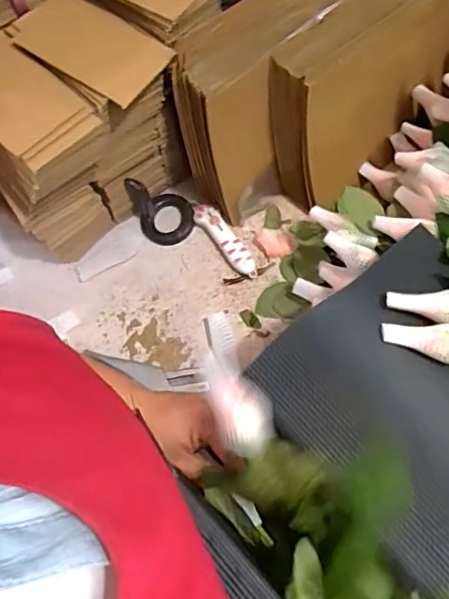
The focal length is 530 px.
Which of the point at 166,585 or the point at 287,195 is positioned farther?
the point at 287,195

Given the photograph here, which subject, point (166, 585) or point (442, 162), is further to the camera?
point (442, 162)

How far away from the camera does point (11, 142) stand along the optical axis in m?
0.474

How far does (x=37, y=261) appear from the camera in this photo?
66.5cm

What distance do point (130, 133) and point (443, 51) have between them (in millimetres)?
439

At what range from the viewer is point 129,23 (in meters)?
0.505

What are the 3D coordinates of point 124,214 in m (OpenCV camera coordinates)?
(-0.127, -0.112, 0.667)

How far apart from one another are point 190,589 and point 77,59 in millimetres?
486

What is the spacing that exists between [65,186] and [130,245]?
14.6cm

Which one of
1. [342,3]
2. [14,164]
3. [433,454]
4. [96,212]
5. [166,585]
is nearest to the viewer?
[166,585]

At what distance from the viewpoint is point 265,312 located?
632 mm

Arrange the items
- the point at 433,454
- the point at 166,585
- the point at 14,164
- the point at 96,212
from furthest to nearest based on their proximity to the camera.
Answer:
the point at 96,212 > the point at 14,164 > the point at 433,454 > the point at 166,585

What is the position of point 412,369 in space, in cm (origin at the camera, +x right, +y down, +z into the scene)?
(15.5, 5.5, 43.3)

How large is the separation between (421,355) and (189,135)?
35.1 centimetres

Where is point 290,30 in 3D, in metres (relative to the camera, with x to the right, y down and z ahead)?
(0.070, -0.285, 0.530)

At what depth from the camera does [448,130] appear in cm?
58.9

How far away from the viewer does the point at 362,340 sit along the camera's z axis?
1.409 feet

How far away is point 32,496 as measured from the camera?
0.706ft

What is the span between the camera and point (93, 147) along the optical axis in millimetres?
501

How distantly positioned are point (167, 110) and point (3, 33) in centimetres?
17.6

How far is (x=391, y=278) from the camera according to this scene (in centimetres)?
48.0

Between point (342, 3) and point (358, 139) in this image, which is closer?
point (342, 3)
